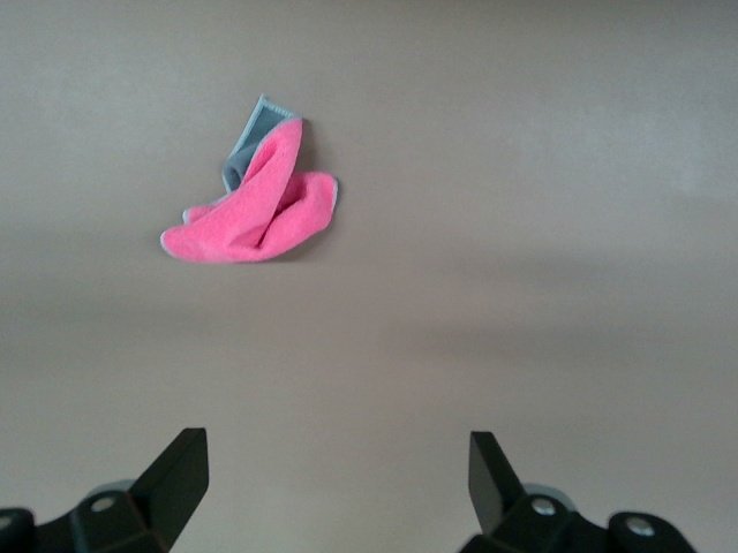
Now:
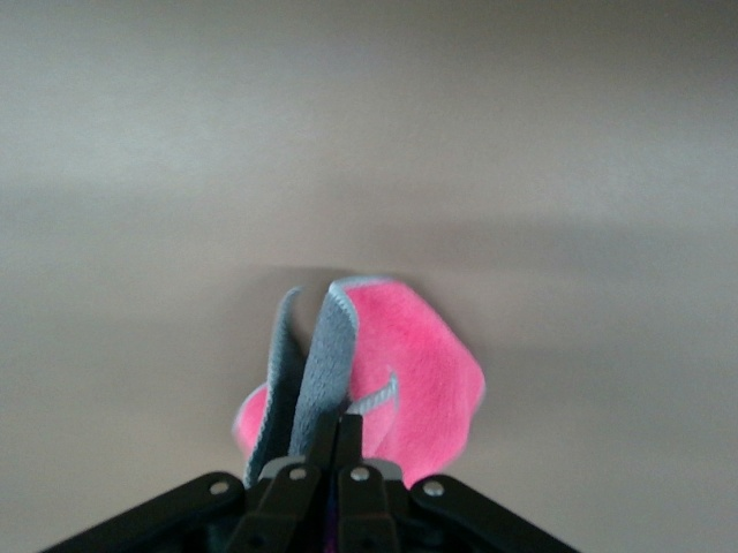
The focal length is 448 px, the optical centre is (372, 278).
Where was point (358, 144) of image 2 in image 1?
[263, 30]
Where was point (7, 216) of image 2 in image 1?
[44, 77]
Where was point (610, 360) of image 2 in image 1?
[429, 170]
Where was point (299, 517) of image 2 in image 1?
on the gripper
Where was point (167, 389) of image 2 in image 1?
[150, 195]
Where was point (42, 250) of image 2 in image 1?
[67, 101]
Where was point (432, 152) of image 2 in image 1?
[309, 35]
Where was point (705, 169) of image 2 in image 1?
[475, 45]
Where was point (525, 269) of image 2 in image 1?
[371, 109]
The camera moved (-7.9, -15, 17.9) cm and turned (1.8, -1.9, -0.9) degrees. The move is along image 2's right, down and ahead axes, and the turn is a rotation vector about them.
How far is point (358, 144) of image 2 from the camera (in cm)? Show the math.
Same point in image 1: (263, 30)
Lens distortion: small
Corrected for the turn = (263, 30) rotated by (-1.8, 1.9, 0.9) degrees = (284, 48)
Parallax in y = 48 - 144 = -96 px
Pixels from centre = 48 - 278 = -230 px
Depth = (focal length × move down - pixels from centre × move ahead) / parallax = (448 × (-15) - (-230) × 17.9) / (-96) = (-6720 - (-4117)) / (-96) = -2603 / (-96) = 27.1 cm
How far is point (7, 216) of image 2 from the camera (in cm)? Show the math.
Same point in image 1: (44, 77)
Lens distortion: small
Corrected for the turn = (44, 77) rotated by (-1.8, 1.9, 0.9) degrees = (73, 93)
Parallax in y = 93 - 216 = -123 px
Pixels from centre = 93 - 278 = -185 px
Depth = (focal length × move down - pixels from centre × move ahead) / parallax = (448 × (-15) - (-185) × 17.9) / (-123) = (-6720 - (-3311.5)) / (-123) = -3408.5 / (-123) = 27.7 cm
